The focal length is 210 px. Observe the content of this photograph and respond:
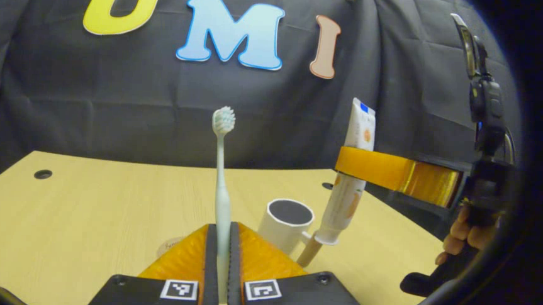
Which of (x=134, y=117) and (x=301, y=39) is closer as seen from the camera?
(x=134, y=117)

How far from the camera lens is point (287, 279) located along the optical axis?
2.86 inches

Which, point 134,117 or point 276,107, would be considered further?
point 276,107

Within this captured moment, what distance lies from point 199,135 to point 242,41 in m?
0.459

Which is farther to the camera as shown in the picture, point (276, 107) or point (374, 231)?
point (276, 107)

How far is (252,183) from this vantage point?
0.676 metres

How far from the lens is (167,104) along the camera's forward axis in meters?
0.635

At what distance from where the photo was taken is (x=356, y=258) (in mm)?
399

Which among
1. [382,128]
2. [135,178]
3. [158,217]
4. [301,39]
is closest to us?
[158,217]

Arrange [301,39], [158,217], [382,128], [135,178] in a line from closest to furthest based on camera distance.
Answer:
1. [158,217]
2. [135,178]
3. [301,39]
4. [382,128]

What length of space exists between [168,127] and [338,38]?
946 millimetres

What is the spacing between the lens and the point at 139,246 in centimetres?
28.6

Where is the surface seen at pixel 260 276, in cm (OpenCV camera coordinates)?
(-0.1, 6.7, 8.0)

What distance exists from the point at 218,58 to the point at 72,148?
0.728 meters

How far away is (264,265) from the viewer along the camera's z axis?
9.1cm

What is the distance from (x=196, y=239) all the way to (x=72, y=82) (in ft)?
2.729

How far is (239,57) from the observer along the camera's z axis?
680 millimetres

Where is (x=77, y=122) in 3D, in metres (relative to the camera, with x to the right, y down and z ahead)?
(-0.725, -0.123, 0.487)

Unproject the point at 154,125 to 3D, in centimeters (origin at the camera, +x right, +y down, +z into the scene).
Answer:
(-42.4, -11.2, 63.8)

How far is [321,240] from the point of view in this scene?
0.895 ft

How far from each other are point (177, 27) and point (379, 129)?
117.5 cm

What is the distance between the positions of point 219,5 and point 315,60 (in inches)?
19.33

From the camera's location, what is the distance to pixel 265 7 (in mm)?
645
